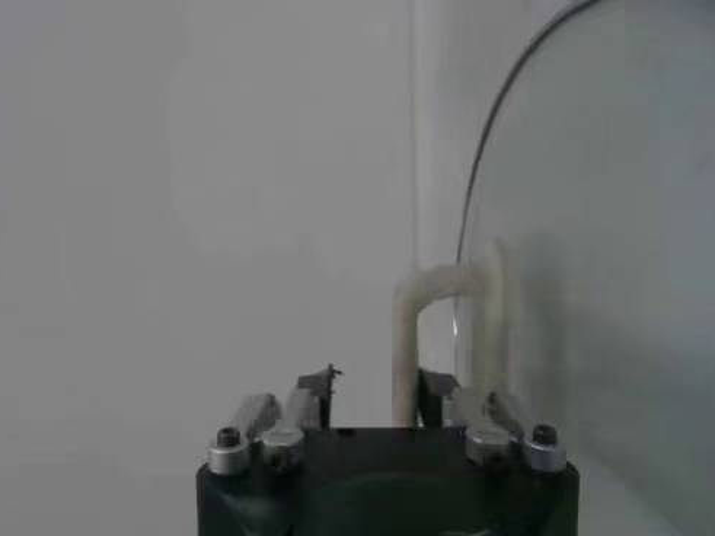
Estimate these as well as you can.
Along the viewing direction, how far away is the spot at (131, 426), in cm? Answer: 47.6cm
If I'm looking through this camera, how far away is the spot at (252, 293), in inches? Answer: 18.9in
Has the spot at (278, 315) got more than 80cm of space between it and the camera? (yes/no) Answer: no
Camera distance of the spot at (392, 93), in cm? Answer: 48.1cm
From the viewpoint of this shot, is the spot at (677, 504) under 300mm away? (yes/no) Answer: yes
